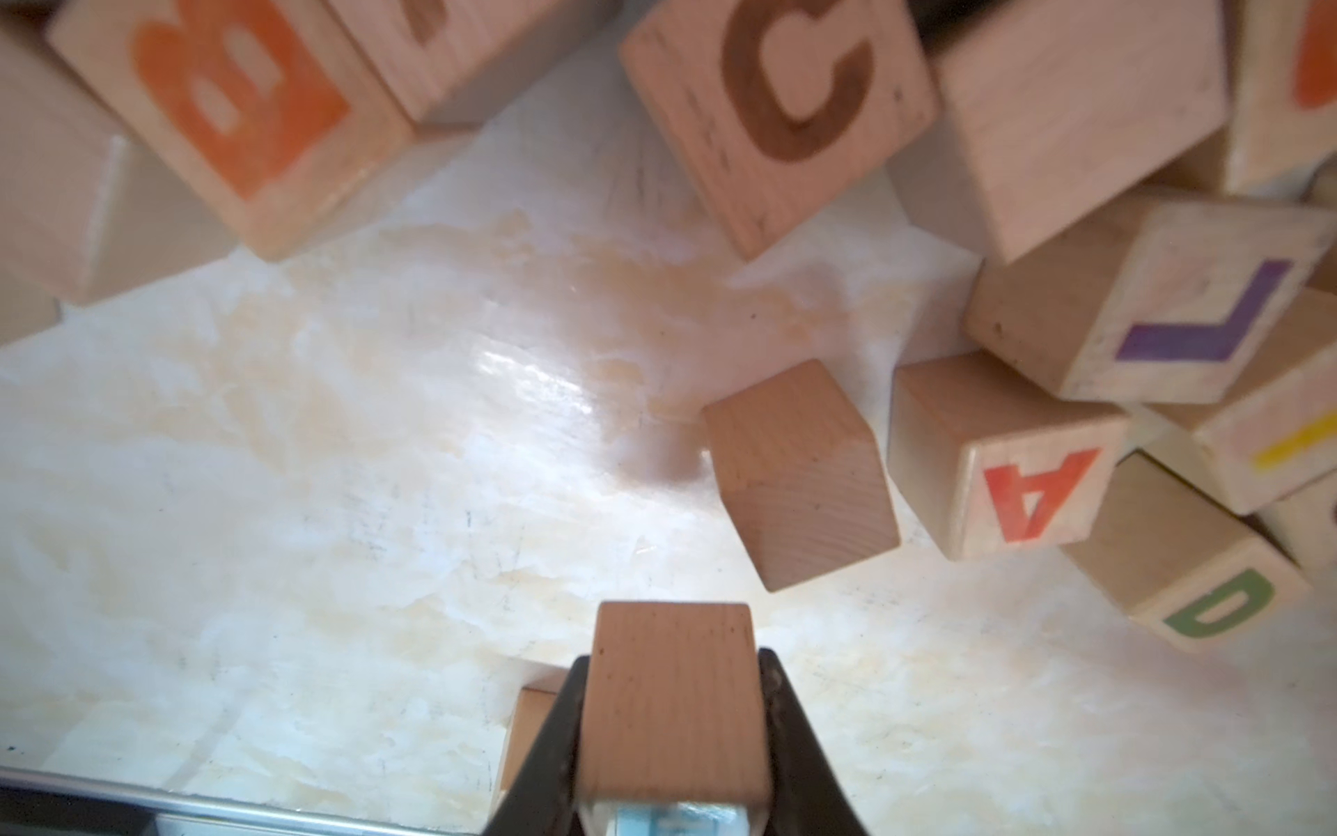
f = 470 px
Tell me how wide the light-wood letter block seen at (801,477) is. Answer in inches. I'd put it at 1.1 in.
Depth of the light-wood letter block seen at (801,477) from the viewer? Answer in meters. About 0.085 m from the camera.
